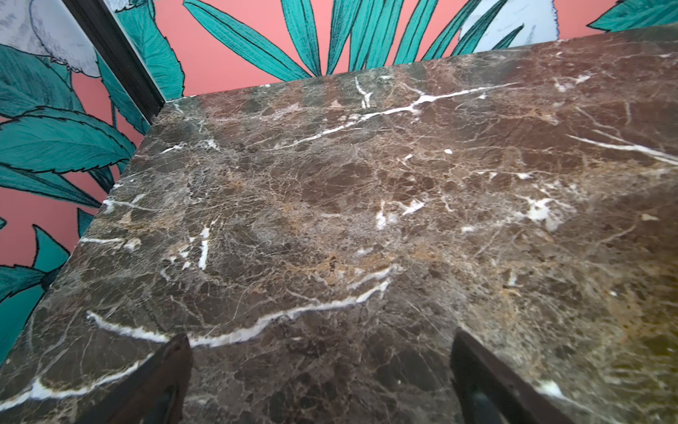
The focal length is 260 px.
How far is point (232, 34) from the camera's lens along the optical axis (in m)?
0.337

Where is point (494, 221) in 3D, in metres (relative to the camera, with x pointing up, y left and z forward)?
(-0.006, -0.113, 0.203)

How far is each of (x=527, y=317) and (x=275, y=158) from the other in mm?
229

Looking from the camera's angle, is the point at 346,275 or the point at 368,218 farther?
the point at 368,218

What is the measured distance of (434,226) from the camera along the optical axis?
204 millimetres

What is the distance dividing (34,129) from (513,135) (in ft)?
1.536

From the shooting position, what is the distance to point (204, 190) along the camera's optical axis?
246 millimetres

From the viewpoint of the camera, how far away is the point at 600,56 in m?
0.313

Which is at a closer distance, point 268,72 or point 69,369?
point 69,369

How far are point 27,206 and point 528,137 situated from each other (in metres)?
0.476

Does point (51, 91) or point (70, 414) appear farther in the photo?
point (51, 91)

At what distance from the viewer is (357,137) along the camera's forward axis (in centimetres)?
27.2

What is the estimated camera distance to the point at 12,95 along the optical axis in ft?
0.727

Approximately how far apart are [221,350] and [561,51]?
460 millimetres

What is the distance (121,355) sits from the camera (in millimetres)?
167

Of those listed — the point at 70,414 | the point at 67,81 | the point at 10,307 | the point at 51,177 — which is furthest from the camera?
the point at 67,81

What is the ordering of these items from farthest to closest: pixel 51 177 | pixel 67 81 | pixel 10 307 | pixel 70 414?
pixel 67 81 > pixel 51 177 > pixel 10 307 > pixel 70 414

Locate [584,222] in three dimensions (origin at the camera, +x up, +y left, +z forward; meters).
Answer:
(-0.006, -0.170, 0.197)

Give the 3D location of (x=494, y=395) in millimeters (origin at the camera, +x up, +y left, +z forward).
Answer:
(-48, -43, 80)

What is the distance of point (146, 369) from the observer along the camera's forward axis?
0.238 ft

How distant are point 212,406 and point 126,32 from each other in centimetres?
42.9

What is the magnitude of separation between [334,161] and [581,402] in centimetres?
21.3

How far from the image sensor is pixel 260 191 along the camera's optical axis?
0.239 m
